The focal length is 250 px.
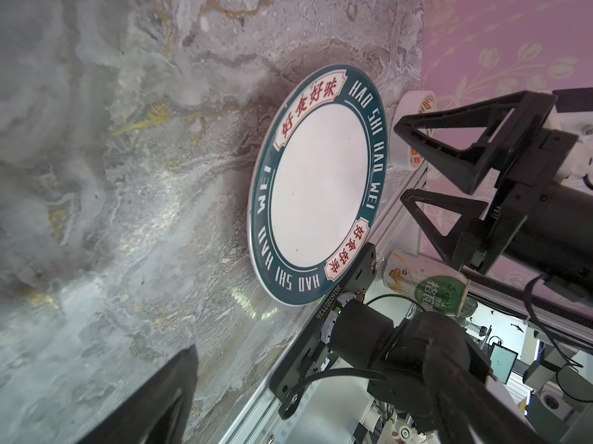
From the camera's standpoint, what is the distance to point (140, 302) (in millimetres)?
132

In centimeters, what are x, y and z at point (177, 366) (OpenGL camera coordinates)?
(-3.9, -4.5, -8.6)

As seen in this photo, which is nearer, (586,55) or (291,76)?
(291,76)

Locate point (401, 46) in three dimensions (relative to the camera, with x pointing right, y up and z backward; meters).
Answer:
(0.112, 0.174, -0.254)

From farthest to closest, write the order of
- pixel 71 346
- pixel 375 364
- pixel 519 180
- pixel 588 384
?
pixel 588 384, pixel 375 364, pixel 519 180, pixel 71 346

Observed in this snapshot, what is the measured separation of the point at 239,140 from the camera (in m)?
0.147

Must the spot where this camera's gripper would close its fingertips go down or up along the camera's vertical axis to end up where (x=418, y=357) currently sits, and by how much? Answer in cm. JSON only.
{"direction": "down", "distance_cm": 5.9}

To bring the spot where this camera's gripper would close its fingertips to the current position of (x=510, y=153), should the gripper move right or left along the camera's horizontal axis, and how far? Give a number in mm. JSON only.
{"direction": "right", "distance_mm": 116}

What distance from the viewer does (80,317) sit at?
0.378 feet

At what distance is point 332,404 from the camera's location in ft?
1.351

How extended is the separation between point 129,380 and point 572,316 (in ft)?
2.186

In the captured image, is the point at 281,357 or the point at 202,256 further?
the point at 281,357

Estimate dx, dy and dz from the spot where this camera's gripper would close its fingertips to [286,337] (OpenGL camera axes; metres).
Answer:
(-0.014, -0.056, -0.152)

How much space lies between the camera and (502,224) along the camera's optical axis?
14.5cm

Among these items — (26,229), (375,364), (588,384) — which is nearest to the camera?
(26,229)

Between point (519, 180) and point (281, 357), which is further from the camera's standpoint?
point (281, 357)

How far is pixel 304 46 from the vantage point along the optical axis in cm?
16.2

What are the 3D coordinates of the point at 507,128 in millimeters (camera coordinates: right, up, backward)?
(120, 49, -133)

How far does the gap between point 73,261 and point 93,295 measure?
0.018m

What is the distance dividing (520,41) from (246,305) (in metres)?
0.408

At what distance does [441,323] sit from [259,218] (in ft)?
0.670

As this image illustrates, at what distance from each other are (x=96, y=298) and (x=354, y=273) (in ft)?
0.819

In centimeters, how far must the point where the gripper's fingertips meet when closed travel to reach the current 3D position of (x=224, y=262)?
9.1

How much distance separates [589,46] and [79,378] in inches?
19.57

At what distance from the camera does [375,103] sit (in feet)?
0.698

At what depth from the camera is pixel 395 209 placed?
1.238 feet

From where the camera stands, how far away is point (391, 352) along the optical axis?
23.0cm
